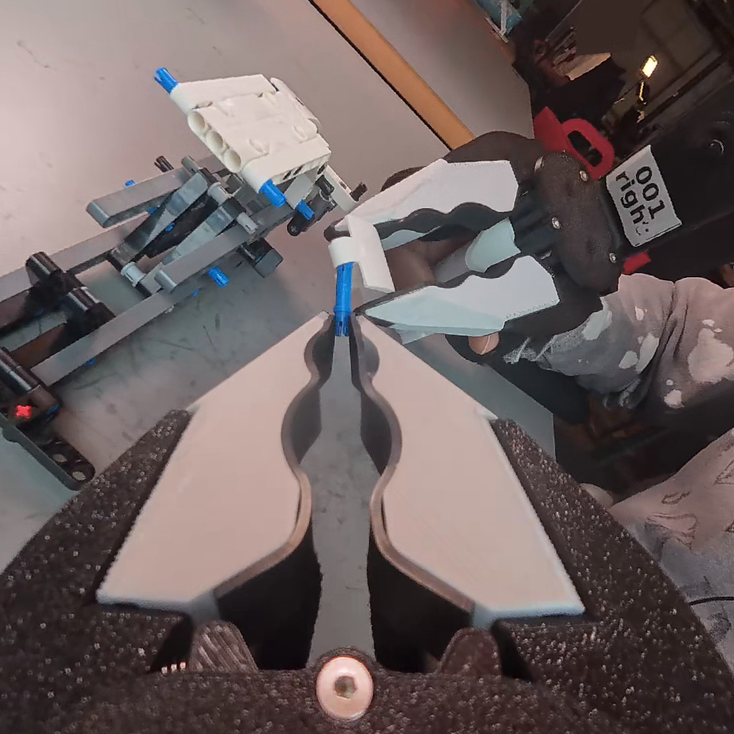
The depth at the thin blue pin at <343, 289> is 151 millimetres.
Relative to point <494, 641>, point <21, 368> is further back by 86 millimetres.
Point <206, 441> is at a depth of 88 millimetres.
A straight line from point <240, 172> to point <208, 529> would be 126 millimetres long.
From where the picture was taken, point <676, 326> is about 400 millimetres away.
Point <208, 529> sits 72 millimetres from the camera.
Point <240, 172> appears at a camera distance of 160 millimetres.
